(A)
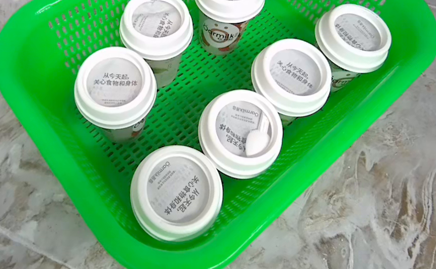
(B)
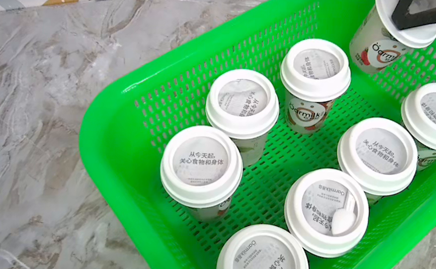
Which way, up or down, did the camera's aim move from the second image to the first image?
Down.
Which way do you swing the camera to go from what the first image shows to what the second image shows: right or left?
Left.
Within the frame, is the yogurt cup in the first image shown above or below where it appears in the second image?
Above.
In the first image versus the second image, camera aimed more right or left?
Right.
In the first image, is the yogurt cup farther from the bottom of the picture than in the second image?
Yes.
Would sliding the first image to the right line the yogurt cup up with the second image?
Yes.
